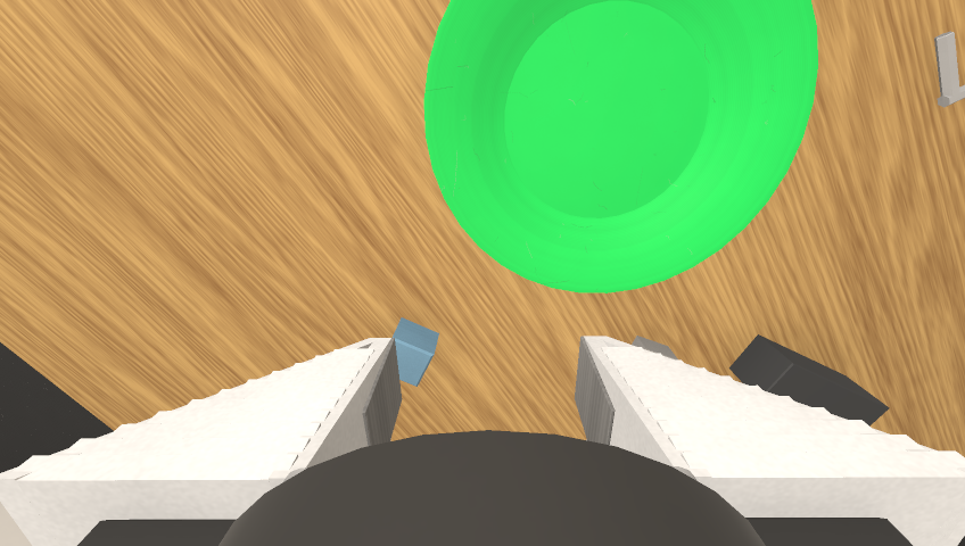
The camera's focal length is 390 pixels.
Which is closer to the end-of-arm tool, the box @ x=805, y=381 or the cube @ x=413, y=350?
The cube
Which way and how far, on each of its three axes, should the hand travel to reach the hex key in metres?
Right 0.249 m, up 0.074 m, forward 0.164 m
Would the tool's pointing direction hit within 0.043 m of the plate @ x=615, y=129?
No
